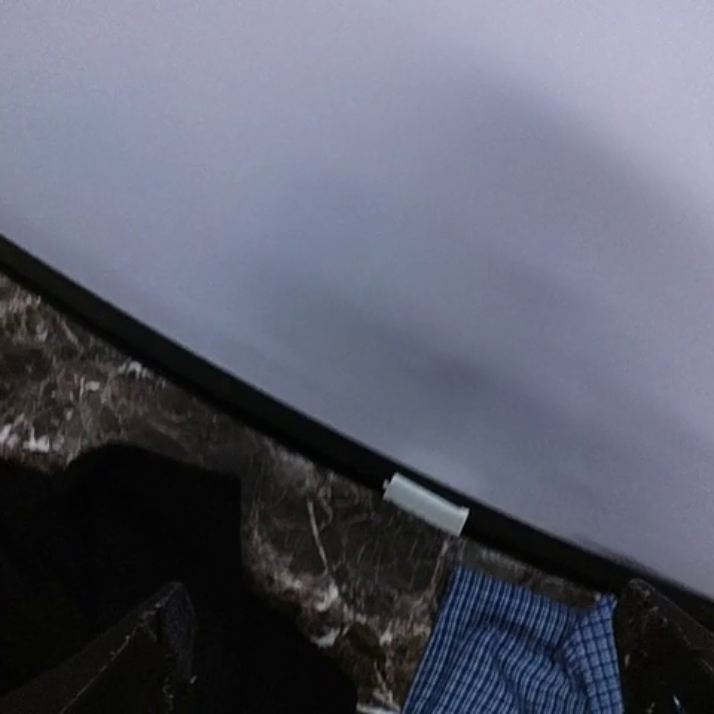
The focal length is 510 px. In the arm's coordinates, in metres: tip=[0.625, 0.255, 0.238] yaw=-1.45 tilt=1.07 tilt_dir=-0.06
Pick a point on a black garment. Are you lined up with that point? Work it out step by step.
Black garment: at (48, 557)
Where the gripper would land if lowered vertically: (291, 641)
Offset right in the picture: about -0.153 m
Offset up in the picture: about 0.025 m
Picture right, in the arm's axes = (cos(yaw), sin(yaw)) = (cos(-1.45), sin(-1.45)) = (0.121, -0.993)
Picture up, in the arm's axes = (-sin(yaw), cos(yaw)) = (0.993, 0.121)
Move = offset right * picture right + offset up * picture up = -0.153 * (0.121, -0.993) + 0.025 * (0.993, 0.121) = (0.006, 0.155) m
Target = tip + move = (0.625, 0.255) + (0.006, 0.155) = (0.631, 0.410) m
Length of the move = sqrt(0.006^2 + 0.155^2) = 0.155 m
Lined up (within 0.02 m)? 0.155 >= 0.02, so no
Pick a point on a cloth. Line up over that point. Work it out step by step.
Cloth: at (510, 650)
Where the gripper would land if lowered vertically: (291, 641)
Offset right in the picture: about 0.128 m
Offset up in the picture: about -0.005 m
Picture right, in the arm's axes = (cos(yaw), sin(yaw)) = (cos(-1.45), sin(-1.45)) = (0.121, -0.993)
Picture up, in the arm's axes = (-sin(yaw), cos(yaw)) = (0.993, 0.121)
Move = offset right * picture right + offset up * picture up = 0.128 * (0.121, -0.993) + (-0.005) * (0.993, 0.121) = (0.011, -0.128) m
Target = tip + move = (0.625, 0.255) + (0.011, -0.128) = (0.636, 0.127) m
Length of the move = sqrt(0.011^2 + (-0.128)^2) = 0.128 m
Already lined up (within 0.02 m)? 0.128 >= 0.02, so no
